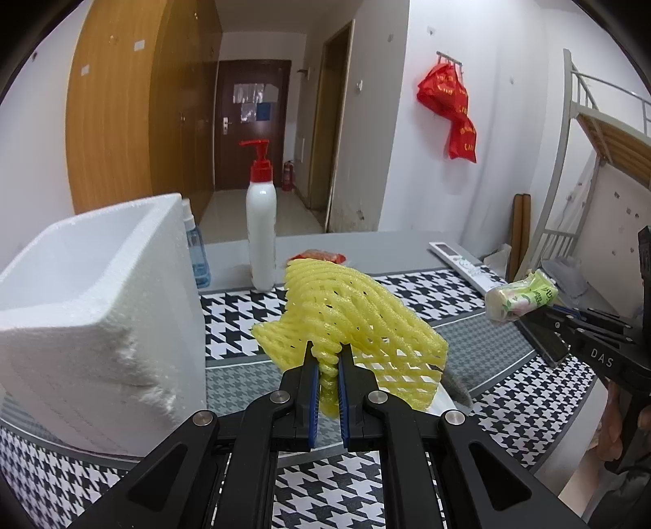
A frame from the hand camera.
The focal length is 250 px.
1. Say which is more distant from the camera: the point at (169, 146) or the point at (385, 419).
point at (169, 146)
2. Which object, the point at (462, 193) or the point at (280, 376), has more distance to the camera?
point at (462, 193)
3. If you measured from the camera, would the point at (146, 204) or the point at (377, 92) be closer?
point at (146, 204)
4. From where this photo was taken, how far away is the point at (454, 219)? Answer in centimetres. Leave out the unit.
158
